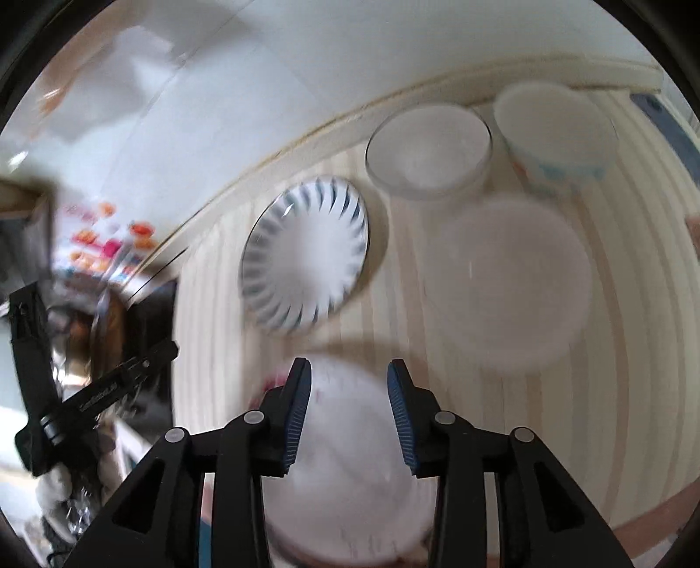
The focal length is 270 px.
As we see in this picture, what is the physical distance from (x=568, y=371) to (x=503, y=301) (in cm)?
8.2

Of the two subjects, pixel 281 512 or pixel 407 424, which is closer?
pixel 407 424

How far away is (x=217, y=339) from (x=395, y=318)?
265 mm

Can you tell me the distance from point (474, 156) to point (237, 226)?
0.348 metres

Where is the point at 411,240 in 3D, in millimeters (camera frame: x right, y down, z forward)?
(58, -52, 241)

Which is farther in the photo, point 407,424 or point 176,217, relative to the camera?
point 176,217

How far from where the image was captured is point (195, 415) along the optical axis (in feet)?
1.174

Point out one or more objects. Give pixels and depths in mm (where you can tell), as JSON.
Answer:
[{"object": "dotted bowl", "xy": [558, 131]}, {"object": "large white bowl", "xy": [512, 288], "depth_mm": 161}, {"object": "blue-rayed plate", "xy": [306, 258], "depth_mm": 299}]

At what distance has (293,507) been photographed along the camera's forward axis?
234mm

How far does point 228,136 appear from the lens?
273 mm

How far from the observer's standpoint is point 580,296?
121 mm

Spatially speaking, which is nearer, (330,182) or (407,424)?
(407,424)

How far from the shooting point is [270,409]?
0.083 metres

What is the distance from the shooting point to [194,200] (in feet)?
1.239

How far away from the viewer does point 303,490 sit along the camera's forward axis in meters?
0.235

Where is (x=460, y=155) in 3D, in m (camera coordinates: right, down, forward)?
(0.093, -0.117, 0.188)

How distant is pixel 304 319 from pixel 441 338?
14.2cm

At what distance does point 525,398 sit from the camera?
162 mm
